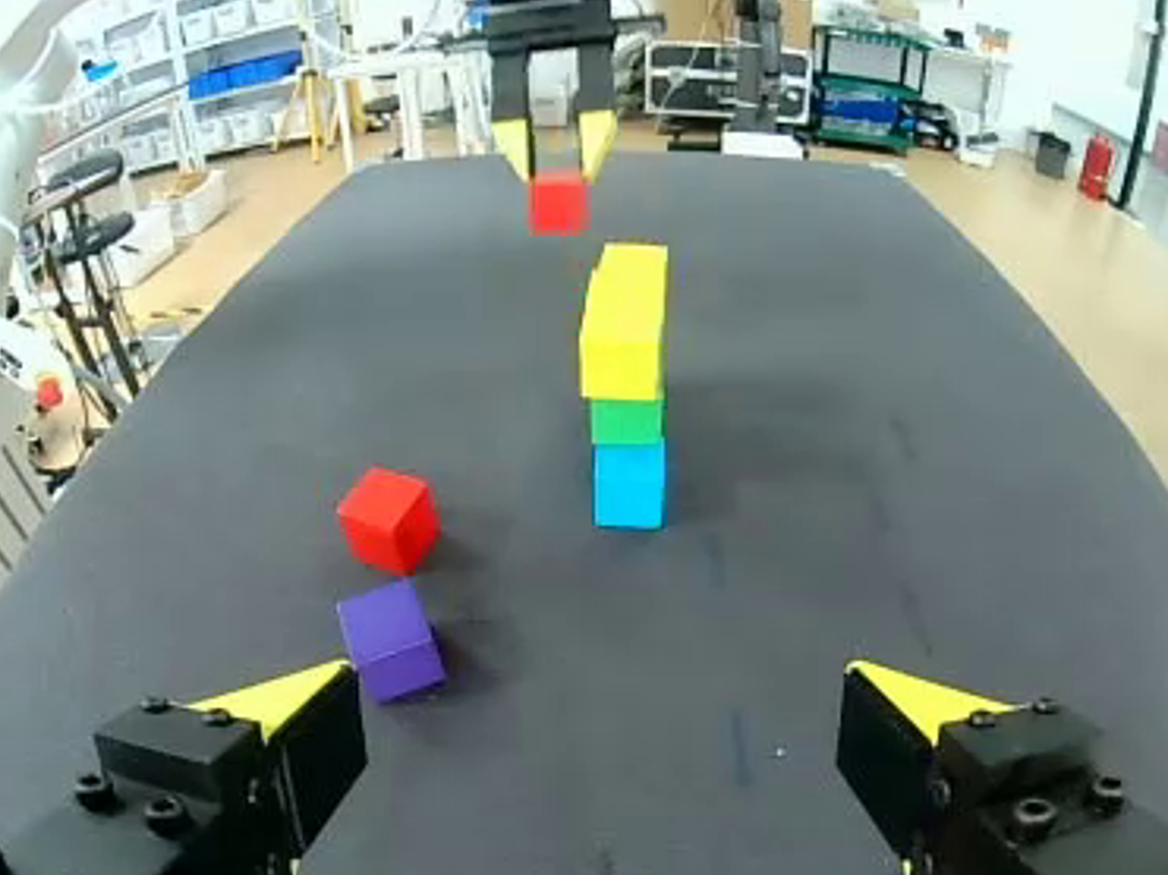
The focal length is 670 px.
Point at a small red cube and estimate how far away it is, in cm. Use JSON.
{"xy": [558, 196], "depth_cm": 35.1}
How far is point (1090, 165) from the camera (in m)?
3.41
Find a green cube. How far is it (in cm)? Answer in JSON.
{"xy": [621, 423], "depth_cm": 27.9}
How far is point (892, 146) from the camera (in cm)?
361.2
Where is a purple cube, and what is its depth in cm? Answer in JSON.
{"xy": [385, 621], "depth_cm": 21.7}
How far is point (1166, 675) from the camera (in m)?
0.21
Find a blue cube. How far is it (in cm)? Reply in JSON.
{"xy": [628, 495], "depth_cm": 28.9}
